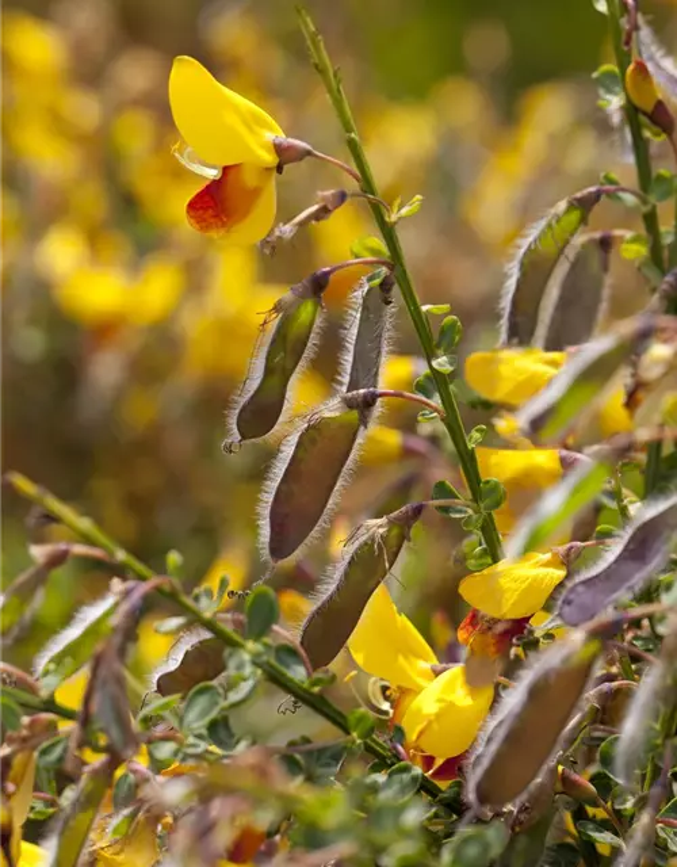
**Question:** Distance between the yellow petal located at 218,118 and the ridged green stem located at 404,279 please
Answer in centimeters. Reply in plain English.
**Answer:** A straight line from the yellow petal located at 218,118 to the ridged green stem located at 404,279 would be 4.4 cm long.

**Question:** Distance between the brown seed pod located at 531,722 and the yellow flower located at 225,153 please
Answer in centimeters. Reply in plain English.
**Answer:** A straight line from the brown seed pod located at 531,722 to the yellow flower located at 225,153 would be 11.6 cm long.

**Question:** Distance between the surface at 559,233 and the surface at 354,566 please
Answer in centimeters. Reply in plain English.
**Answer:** A straight line from the surface at 559,233 to the surface at 354,566 would be 8.8 cm long.

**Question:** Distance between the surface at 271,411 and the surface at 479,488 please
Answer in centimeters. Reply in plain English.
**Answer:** A straight line from the surface at 271,411 to the surface at 479,488 would be 4.1 cm long.

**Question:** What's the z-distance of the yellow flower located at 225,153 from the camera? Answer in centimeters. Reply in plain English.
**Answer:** Measured from the camera, the yellow flower located at 225,153 is 34.9 cm away.

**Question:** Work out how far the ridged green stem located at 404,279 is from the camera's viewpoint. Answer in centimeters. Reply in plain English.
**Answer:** The estimated depth of the ridged green stem located at 404,279 from the camera is 35.2 cm.

